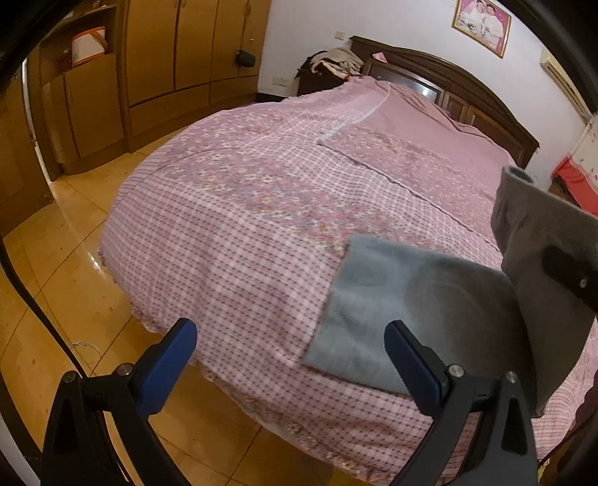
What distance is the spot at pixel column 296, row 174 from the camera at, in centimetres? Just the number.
26.6
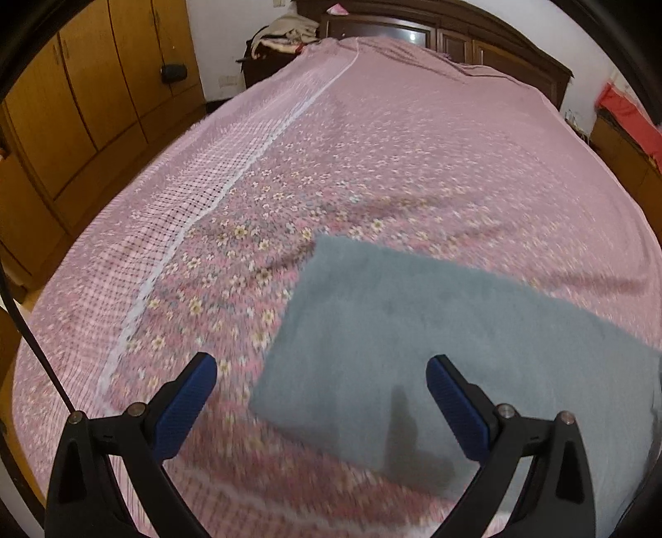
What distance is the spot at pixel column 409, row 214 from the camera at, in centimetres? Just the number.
20.0
